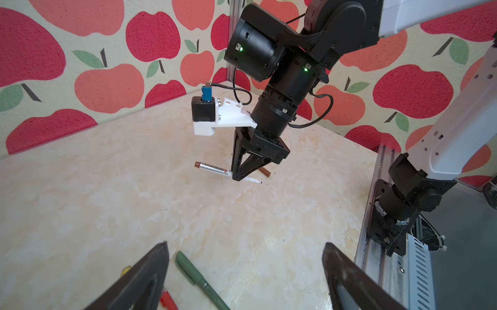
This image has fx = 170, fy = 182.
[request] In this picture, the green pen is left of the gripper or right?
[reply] left
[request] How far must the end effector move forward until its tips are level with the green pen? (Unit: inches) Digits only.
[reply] 4.7
